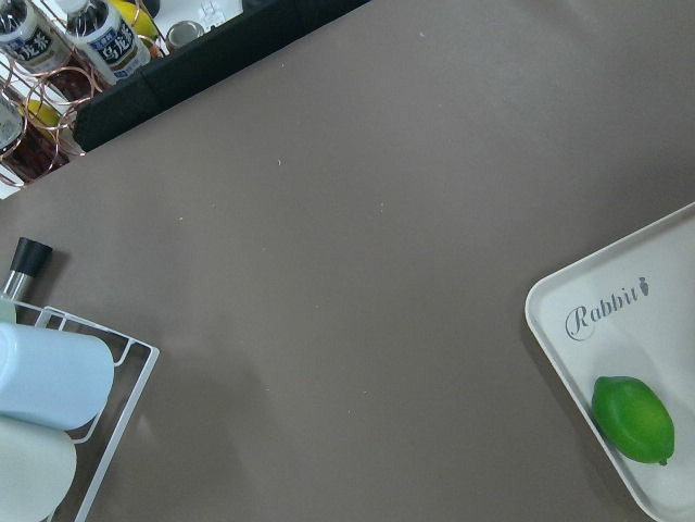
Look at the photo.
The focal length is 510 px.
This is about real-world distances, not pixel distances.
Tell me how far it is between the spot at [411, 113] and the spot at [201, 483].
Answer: 0.416 m.
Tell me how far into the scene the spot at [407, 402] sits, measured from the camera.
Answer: 0.448 m.
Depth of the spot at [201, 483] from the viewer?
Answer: 0.448 m.
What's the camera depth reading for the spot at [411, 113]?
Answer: 0.540 m.
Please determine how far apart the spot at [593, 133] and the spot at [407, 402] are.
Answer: 0.325 m.
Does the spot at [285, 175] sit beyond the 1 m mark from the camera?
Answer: Nope.
